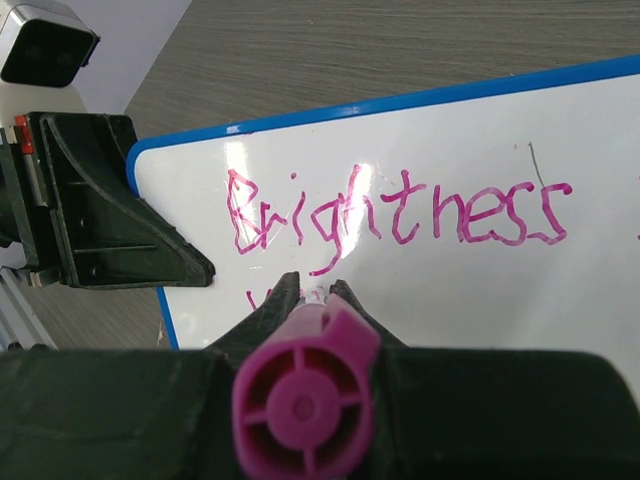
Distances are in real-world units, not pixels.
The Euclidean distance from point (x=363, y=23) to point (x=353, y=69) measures 2 in.
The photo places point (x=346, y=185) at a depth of 7 in.
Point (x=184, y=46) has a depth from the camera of 22 in.
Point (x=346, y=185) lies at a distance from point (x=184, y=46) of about 20 in.
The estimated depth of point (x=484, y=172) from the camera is 6 in.
